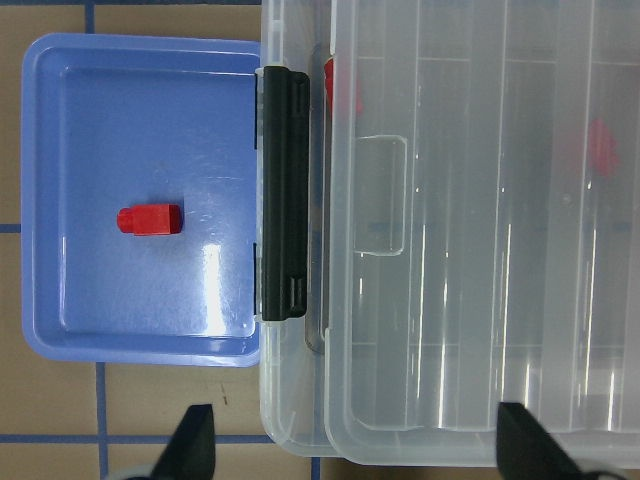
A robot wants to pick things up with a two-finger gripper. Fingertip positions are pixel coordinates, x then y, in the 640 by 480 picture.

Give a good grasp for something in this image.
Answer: [[151, 195], [152, 244]]

